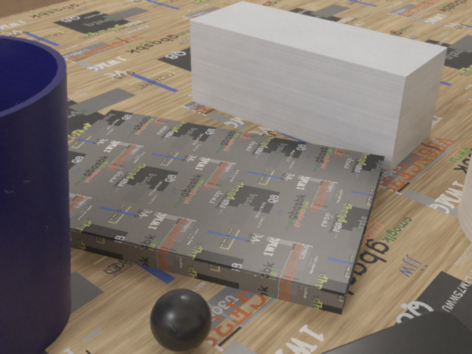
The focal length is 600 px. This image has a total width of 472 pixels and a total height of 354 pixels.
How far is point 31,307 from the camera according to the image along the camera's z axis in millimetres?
234

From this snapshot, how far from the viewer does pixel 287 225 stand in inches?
12.15

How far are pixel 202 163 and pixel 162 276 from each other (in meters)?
0.09

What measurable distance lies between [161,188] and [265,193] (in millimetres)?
58

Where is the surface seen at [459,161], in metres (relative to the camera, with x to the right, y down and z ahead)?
(0.145, -0.010, 0.389)

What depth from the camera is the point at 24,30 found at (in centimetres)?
60.3

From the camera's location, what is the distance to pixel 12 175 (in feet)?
0.65

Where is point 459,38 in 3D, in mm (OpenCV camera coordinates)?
(219, -136, 591)

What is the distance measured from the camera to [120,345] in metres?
0.26

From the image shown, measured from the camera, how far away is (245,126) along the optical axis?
429 millimetres

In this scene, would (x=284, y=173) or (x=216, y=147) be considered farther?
(x=216, y=147)

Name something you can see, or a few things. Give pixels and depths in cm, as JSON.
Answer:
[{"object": "ball", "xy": [181, 320], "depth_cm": 23.8}]

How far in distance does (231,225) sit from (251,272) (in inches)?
1.44

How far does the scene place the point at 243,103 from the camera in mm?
432

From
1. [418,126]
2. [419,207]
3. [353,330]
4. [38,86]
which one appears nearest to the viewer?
[38,86]

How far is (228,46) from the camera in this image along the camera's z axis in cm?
41.8

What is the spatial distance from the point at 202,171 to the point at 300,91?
92 mm

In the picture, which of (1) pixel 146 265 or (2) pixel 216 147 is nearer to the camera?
(1) pixel 146 265
